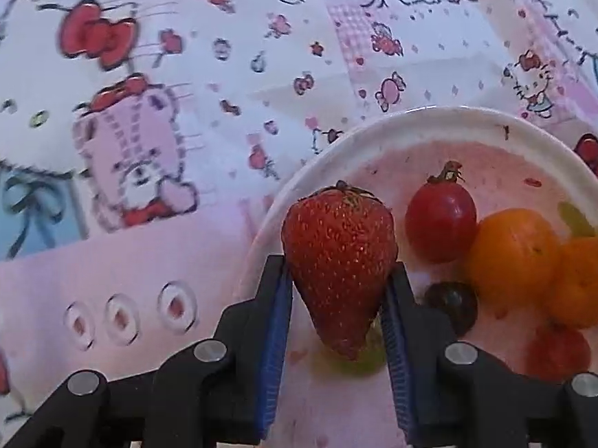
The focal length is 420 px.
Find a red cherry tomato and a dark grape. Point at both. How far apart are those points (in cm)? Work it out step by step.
Red cherry tomato: at (439, 222), depth ≈ 16.6 cm
Dark grape: at (454, 299), depth ≈ 16.4 cm
Difference in the image plane ≈ 3.4 cm
Depth difference = 16.6 - 16.4 = 0.2 cm
Straight-line distance = √(difference in the image plane² + depth difference²) = √(3.4² + 0.2²) = 3.4 cm
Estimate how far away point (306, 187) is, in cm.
15.8
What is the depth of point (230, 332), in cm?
8.7
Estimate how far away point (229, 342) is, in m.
0.083
